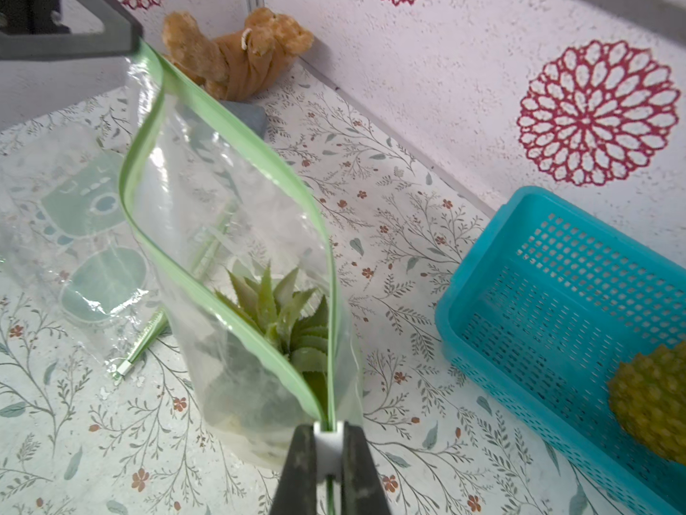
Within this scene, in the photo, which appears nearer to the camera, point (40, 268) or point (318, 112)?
point (40, 268)

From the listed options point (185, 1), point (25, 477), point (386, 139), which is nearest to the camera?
point (25, 477)

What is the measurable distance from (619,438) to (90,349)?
652 mm

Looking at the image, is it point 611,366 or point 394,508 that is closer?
point 394,508

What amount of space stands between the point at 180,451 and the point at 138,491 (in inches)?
1.91

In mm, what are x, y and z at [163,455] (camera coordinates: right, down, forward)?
(-197, 202, 339)

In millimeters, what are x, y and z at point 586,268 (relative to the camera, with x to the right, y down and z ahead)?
(333, 14, 456)

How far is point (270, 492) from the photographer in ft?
1.106

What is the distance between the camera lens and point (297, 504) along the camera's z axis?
0.065 meters

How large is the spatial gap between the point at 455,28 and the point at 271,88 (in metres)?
0.375

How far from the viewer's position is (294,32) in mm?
637

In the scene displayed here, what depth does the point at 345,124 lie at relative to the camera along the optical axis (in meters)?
0.651

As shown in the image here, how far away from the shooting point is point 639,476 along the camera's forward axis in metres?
0.374

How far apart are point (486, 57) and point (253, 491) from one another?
60.8 centimetres

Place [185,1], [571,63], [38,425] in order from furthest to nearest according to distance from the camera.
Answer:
[185,1] > [571,63] > [38,425]

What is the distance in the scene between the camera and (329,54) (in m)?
0.712

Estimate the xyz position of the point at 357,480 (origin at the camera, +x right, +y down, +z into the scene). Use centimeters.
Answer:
(0.3, 4.7, 7.1)

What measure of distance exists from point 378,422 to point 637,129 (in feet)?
1.475

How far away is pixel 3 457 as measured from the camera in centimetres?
32.3

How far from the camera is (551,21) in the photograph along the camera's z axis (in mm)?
410

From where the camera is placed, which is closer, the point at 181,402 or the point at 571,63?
the point at 181,402

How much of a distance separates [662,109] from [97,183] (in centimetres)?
77.3

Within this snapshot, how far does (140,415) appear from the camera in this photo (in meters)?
0.356
